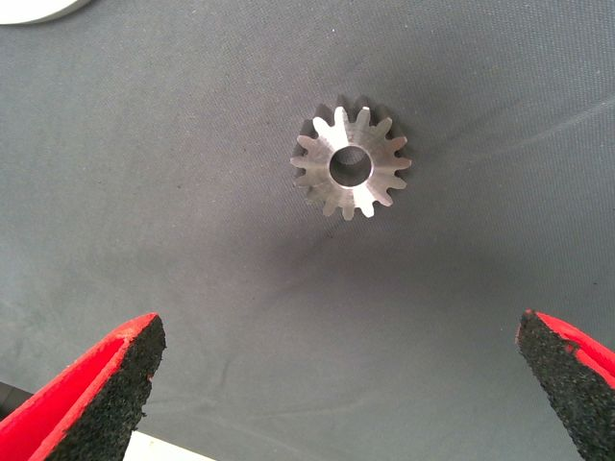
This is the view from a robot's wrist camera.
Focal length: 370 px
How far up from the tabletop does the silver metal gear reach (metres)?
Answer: It's 0.025 m tall.
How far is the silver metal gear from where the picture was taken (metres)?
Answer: Its depth is about 0.140 m.
